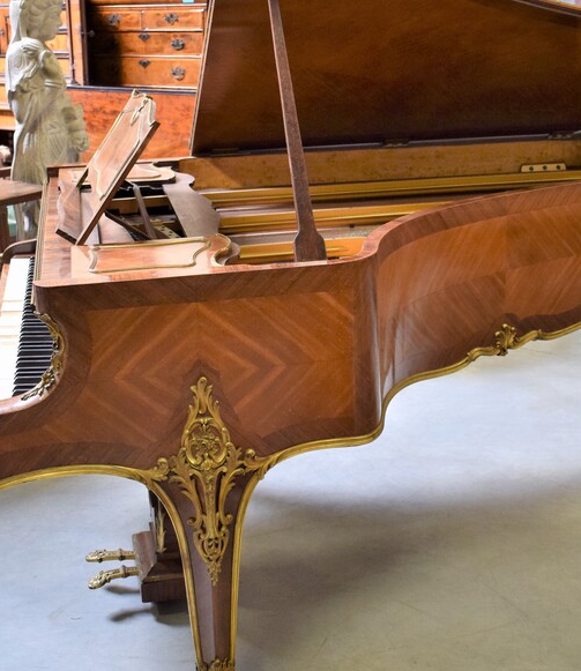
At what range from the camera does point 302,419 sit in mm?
1875

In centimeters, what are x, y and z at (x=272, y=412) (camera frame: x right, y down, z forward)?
(-3, 14, 186)

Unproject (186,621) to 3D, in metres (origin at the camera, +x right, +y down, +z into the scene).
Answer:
(-0.25, 0.68, 2.49)

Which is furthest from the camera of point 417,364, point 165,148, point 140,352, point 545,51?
point 165,148

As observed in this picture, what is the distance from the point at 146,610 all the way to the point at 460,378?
6.07ft

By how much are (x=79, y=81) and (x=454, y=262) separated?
4.00 meters

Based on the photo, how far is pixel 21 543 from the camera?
9.39 ft

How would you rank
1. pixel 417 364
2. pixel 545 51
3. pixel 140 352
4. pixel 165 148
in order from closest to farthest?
pixel 140 352, pixel 417 364, pixel 545 51, pixel 165 148

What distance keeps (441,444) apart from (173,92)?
103 inches

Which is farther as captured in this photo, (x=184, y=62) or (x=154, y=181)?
(x=184, y=62)

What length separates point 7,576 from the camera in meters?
2.69

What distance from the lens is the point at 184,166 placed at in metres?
2.98

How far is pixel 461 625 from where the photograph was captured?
2.44m

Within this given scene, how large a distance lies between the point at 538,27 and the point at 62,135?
2.05 meters

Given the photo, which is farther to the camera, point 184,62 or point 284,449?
point 184,62

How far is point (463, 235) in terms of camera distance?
226 cm

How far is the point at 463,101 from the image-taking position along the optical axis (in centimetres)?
298

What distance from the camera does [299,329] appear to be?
71.3 inches

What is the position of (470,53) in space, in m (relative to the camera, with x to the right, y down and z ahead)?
(0.49, -0.77, 2.74)

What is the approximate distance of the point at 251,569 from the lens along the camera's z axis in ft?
8.86

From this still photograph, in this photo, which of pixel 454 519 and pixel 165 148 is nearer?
pixel 454 519

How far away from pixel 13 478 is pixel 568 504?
5.94 ft

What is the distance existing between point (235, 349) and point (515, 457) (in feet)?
5.79
